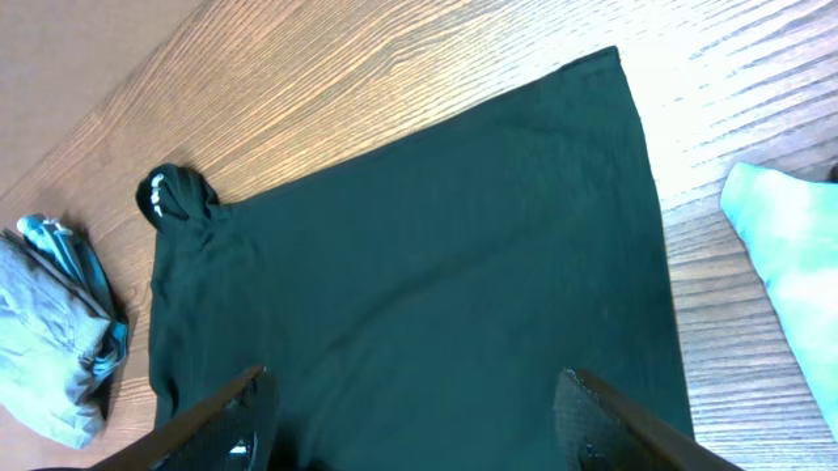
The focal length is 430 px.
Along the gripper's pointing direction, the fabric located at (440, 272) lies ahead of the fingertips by 22.6 centimeters.
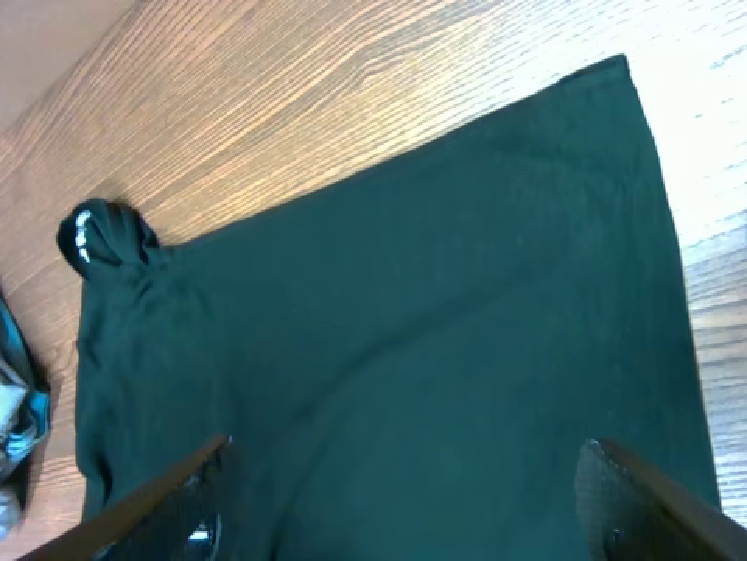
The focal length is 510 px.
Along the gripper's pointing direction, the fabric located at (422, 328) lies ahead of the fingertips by 22.6 centimeters.
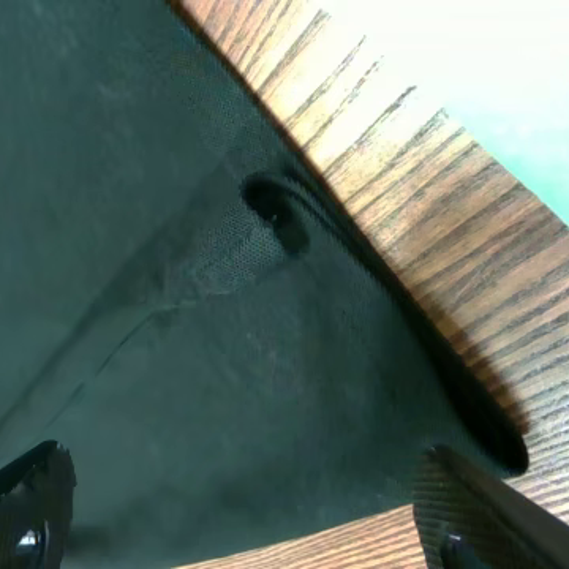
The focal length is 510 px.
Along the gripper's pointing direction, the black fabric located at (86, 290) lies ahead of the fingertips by 12.3 centimeters.
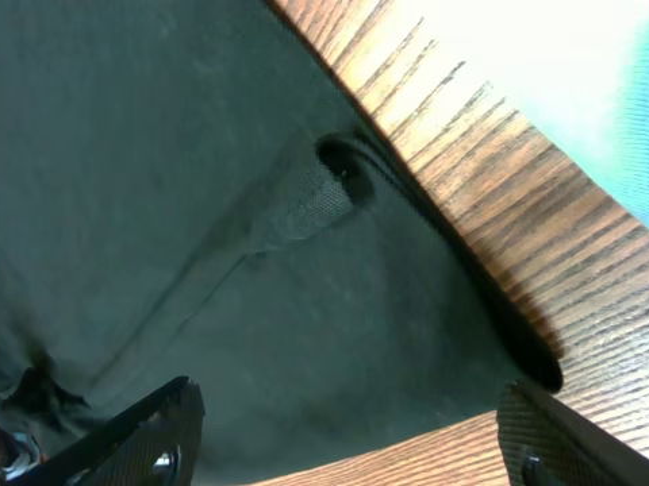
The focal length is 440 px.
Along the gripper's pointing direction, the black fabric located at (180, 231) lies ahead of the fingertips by 12.2 centimeters.
